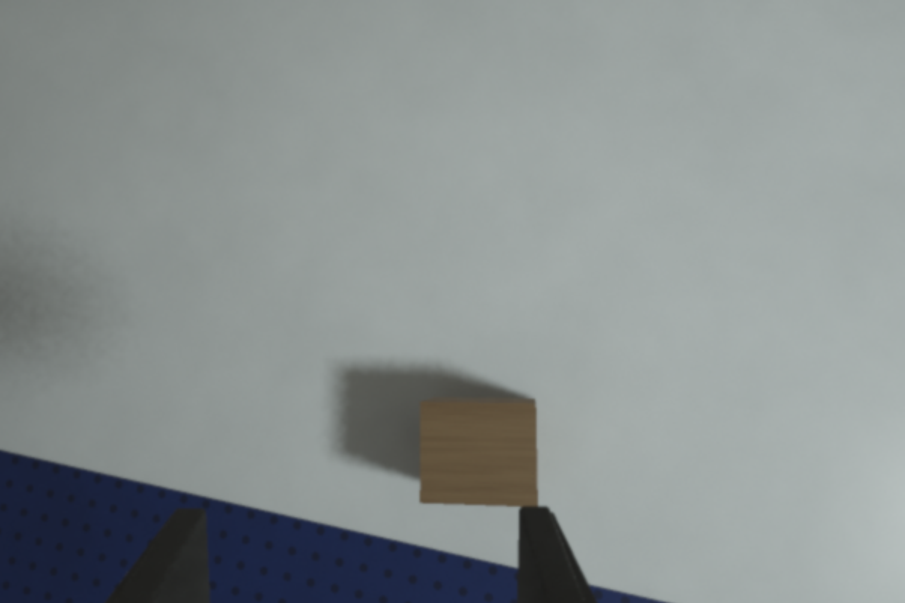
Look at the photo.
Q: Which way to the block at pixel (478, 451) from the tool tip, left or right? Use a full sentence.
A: From the hand's current position, the block at pixel (478, 451) is to the right.
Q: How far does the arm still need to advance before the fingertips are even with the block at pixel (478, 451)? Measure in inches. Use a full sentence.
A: Along where the gripper points, the separation between its tips and the block at pixel (478, 451) is 5.2 in.
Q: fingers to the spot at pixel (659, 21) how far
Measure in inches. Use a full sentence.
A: The distance from the fingertips to the spot at pixel (659, 21) is 11.4 in.
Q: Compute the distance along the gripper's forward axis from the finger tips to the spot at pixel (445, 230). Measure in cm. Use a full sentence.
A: Depth-wise, along the approach, the spot at pixel (445, 230) lies in front of the fingers by 20.3 cm.
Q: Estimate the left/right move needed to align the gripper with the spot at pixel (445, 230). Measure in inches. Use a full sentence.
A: Relative to the jaws, the side-to-side position of the spot at pixel (445, 230) is 1.0 in right.
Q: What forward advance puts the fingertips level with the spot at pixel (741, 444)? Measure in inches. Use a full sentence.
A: The approach-axis offset between the TCP and the spot at pixel (741, 444) is 6.1 in.
